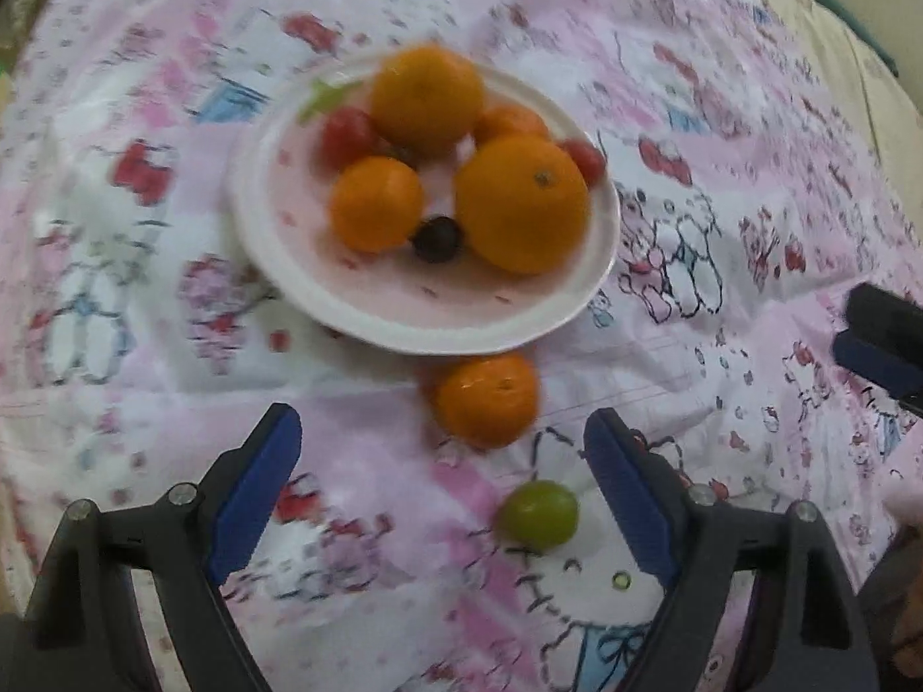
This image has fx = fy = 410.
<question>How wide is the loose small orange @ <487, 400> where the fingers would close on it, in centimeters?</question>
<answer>4.4</answer>
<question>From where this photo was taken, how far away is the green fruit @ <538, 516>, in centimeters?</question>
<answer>14.1</answer>
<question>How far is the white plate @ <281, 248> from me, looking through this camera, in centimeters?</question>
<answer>16.4</answer>
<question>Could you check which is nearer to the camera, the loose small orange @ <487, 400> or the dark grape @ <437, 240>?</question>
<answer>loose small orange</answer>
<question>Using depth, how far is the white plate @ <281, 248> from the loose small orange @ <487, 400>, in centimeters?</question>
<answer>10.6</answer>
